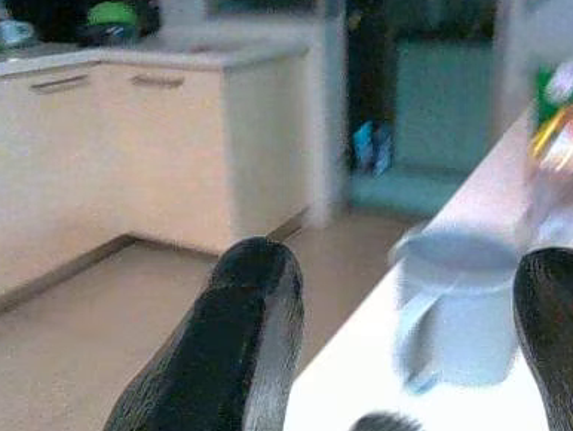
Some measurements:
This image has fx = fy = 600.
* **distance camera to the mug at 457,311 (millimetres):** 325
* **excess range of the spot at pixel 411,245 relative to the spot at pixel 131,397 (millimetres):** 321
* **the spot at pixel 438,376 z distance from camera (millimetres):** 348
* **nearer item, the spot at pixel 456,245 vs the spot at pixel 193,321:** spot at pixel 193,321
* **viewer distance to the spot at pixel 339,382 (millimetres):** 384
* **the spot at pixel 276,277 camera depth (millimetres):** 84
